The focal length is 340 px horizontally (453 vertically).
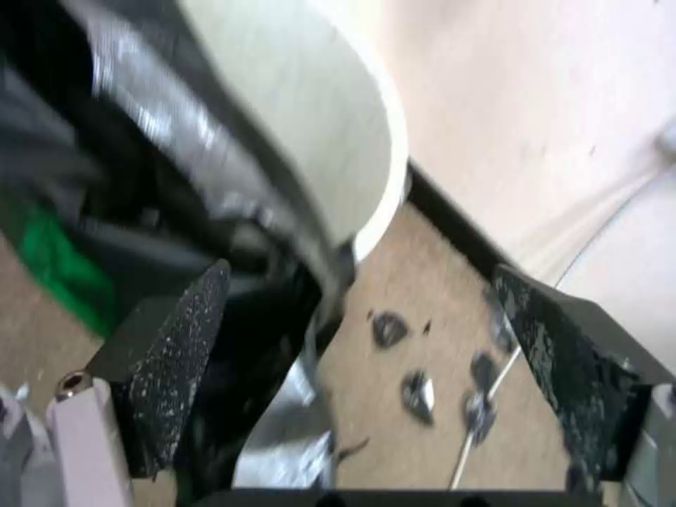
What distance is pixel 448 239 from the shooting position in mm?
647

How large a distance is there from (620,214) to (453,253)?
0.821 ft

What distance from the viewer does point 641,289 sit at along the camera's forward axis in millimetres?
535

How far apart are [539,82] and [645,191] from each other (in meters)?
0.187

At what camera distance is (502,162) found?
53.9 centimetres

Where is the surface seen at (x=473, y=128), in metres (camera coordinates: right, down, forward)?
(0.212, -0.149, 0.534)

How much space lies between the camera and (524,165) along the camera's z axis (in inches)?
20.68

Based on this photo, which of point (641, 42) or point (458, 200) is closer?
point (641, 42)

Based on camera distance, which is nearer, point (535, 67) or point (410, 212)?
point (535, 67)

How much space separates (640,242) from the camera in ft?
1.649

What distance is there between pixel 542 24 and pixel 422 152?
0.219m

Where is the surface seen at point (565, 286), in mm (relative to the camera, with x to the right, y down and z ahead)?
(397, 41, 590)

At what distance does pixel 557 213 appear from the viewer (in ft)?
1.759

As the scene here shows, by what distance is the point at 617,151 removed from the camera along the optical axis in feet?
1.503

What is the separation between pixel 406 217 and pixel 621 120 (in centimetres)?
31.9

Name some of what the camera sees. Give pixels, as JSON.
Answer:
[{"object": "bin", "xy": [316, 120]}, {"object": "bag", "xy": [274, 330]}]

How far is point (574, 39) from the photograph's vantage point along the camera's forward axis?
0.422 m
